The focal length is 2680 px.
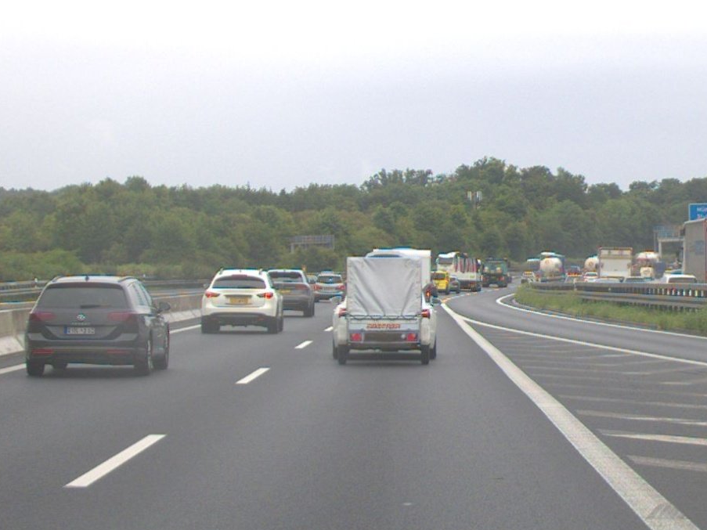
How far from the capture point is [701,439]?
24.3 metres

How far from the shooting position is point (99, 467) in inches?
804

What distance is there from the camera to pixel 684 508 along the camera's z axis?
17.1 metres

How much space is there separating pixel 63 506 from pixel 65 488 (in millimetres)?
1596

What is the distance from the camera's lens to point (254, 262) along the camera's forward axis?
67.2 metres

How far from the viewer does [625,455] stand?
72.8 feet

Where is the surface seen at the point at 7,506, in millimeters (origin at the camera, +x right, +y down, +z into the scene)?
(-2246, 1561, 17498)

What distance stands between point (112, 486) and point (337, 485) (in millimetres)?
1584

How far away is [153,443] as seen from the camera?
23.4 metres

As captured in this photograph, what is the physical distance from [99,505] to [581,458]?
5.74 metres

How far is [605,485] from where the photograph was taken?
1903 cm

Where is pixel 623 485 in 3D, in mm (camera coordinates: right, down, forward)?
(1917, 1555, 18977)

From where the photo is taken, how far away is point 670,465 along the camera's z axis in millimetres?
20760

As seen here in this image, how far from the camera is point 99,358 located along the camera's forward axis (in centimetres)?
3801

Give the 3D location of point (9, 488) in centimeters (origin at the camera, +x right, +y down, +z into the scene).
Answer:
(-237, 154, 1861)
